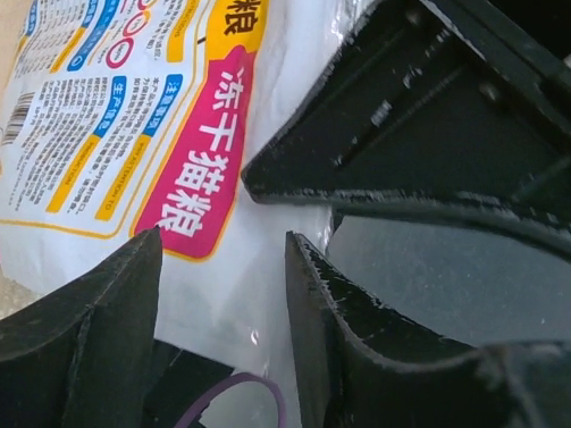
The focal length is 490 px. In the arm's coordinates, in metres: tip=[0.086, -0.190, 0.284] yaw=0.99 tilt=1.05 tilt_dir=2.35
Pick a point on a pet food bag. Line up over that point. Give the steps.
Pet food bag: pixel (147, 87)
Going straight down, the gripper lands at: (201, 240)
Gap right in the picture ≈ -0.015 m
Gap up in the picture ≈ 0.067 m
Picture right, in the arm's axes = (cos(yaw), sin(yaw)) = (cos(0.99), sin(0.99)) = (0.549, 0.836)
Picture up, in the arm's axes = (-sin(yaw), cos(yaw)) = (-0.836, 0.549)
Move = gap right * picture right + gap up * picture up = -0.015 * (0.549, 0.836) + 0.067 * (-0.836, 0.549) = (-0.064, 0.024) m
New position = tip + move = (0.086, -0.190) + (-0.064, 0.024) = (0.022, -0.166) m
Distance to move = sqrt((-0.064)^2 + 0.024^2) = 0.068 m
Lined up already (within 0.02 m)? 0.068 >= 0.02, so no
